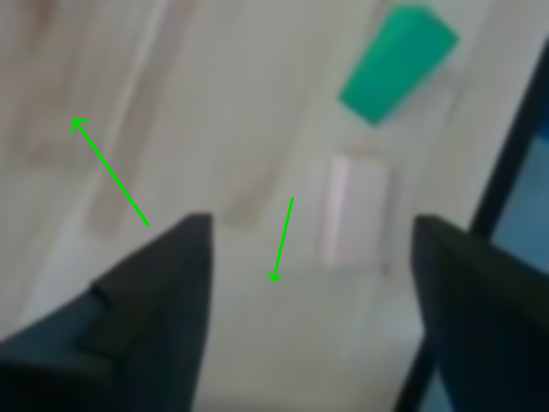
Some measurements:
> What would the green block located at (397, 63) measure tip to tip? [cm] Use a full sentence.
Measured along its longest side, the green block located at (397, 63) is about 6.7 centimeters.
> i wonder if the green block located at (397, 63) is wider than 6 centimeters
no
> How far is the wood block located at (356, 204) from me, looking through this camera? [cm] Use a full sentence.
The wood block located at (356, 204) lies at roughly 34.5 centimeters from the camera.
